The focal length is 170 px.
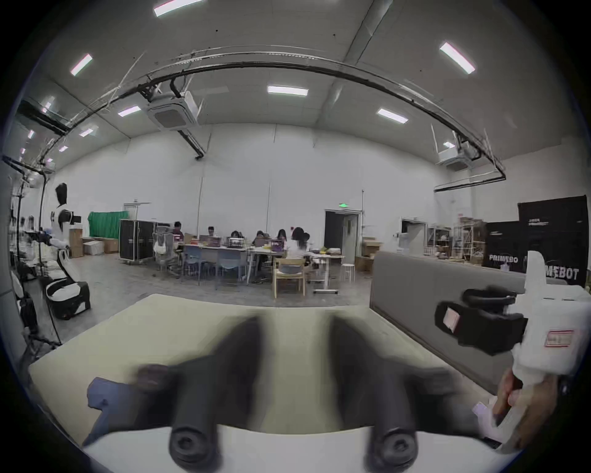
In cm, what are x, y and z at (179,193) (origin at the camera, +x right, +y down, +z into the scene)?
(-441.9, -165.8, 559.1)

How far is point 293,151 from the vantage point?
618.0 centimetres

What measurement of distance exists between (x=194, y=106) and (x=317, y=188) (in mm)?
4847

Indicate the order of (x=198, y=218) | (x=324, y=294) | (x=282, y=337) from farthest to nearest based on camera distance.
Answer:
(x=198, y=218) > (x=324, y=294) > (x=282, y=337)

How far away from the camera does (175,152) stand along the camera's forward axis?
5.496 meters

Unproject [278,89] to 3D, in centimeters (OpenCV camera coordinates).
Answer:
(-51.5, -446.1, 404.2)

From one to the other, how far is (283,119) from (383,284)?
6785mm

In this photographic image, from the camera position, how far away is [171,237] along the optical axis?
3.175 metres

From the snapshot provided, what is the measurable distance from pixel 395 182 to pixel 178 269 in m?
8.692

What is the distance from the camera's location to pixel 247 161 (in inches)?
234.07

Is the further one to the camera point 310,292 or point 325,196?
point 325,196

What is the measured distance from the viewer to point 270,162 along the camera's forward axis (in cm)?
606.6

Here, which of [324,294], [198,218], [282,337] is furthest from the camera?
[198,218]

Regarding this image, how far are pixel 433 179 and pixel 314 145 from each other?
682.9 centimetres

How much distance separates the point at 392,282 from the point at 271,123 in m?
7.106

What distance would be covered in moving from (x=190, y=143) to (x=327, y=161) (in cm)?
502.6

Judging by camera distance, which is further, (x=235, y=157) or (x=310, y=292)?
(x=235, y=157)

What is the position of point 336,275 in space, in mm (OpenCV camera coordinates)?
(1223, 1141, 5116)

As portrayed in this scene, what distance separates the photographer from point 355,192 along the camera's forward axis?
6574mm

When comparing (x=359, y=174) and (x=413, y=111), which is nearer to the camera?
(x=413, y=111)

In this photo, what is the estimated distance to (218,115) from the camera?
17.053ft

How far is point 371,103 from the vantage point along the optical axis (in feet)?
14.035

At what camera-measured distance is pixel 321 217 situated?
6.380m
